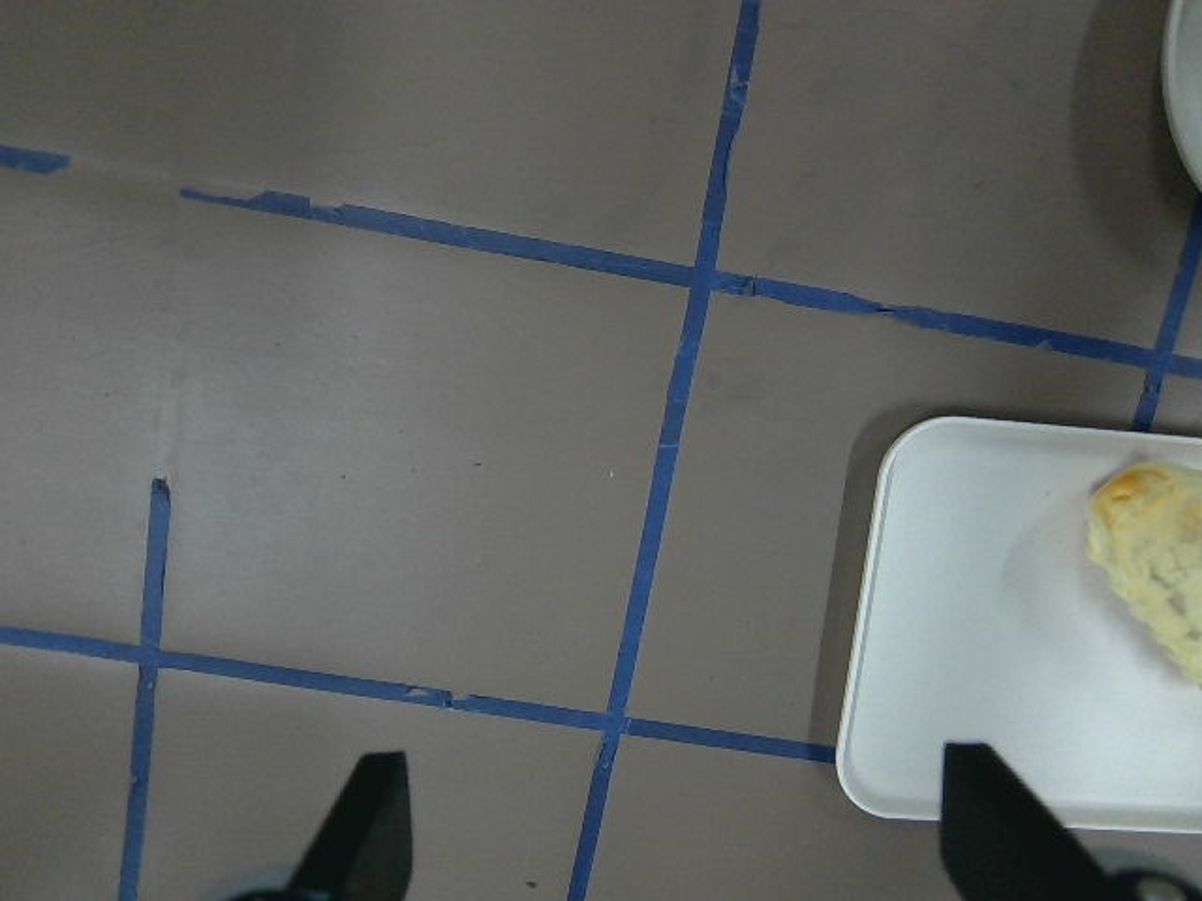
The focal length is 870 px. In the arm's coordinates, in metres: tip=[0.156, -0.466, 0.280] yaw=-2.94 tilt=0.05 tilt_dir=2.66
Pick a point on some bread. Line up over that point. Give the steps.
Bread: at (1146, 515)
Spot straight below the gripper: (610, 487)
Gap right in the picture ≈ 0.255 m
Gap up in the picture ≈ -0.015 m
Picture right, in the arm's axes = (cos(yaw), sin(yaw)) = (cos(-2.94), sin(-2.94)) = (-0.980, -0.200)
Picture up, in the arm's axes = (-sin(yaw), cos(yaw)) = (0.200, -0.980)
Move = gap right * picture right + gap up * picture up = 0.255 * (-0.980, -0.200) + (-0.015) * (0.200, -0.980) = (-0.253, -0.036) m
Target = tip + move = (0.156, -0.466) + (-0.253, -0.036) = (-0.097, -0.502) m
Distance to move = sqrt((-0.253)^2 + (-0.036)^2) = 0.256 m
Lined up before moving (within 0.02 m)? 0.256 >= 0.02, so no
